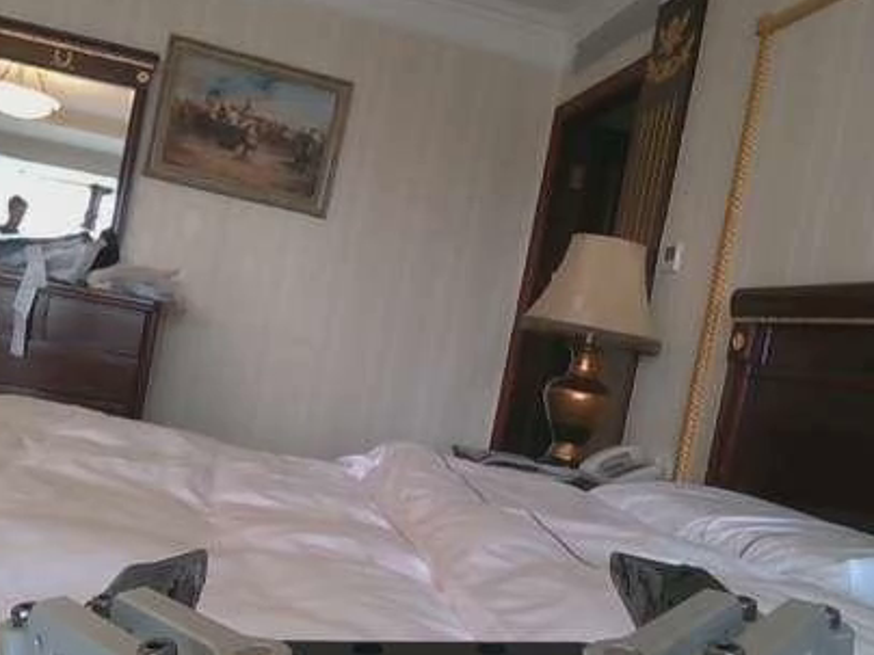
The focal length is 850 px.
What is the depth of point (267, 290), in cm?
378.2
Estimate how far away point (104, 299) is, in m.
3.181
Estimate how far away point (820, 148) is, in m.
2.125
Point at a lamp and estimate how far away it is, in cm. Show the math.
Position in the image: (591, 297)
Endpoints: (576, 234), (601, 416)
Size in the image = √((601 − 576)² + (416 − 234)²) = 184 px
Actual size ≈ 58.4 cm
Depth = focal length × actual size ÷ size in the image = 850 × 58.4 ÷ 184 = 269.8 cm
